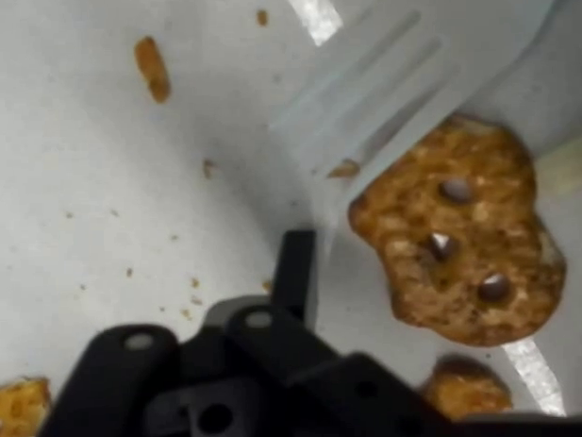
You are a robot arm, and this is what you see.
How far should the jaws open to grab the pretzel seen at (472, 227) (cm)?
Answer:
roughly 3.7 centimeters
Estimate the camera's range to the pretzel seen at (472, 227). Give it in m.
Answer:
It's 0.156 meters away.
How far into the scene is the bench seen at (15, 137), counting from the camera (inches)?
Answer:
Estimated at 6.1 inches.
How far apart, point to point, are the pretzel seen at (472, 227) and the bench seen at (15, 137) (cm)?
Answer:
Roughly 10.5 centimeters in a straight line.
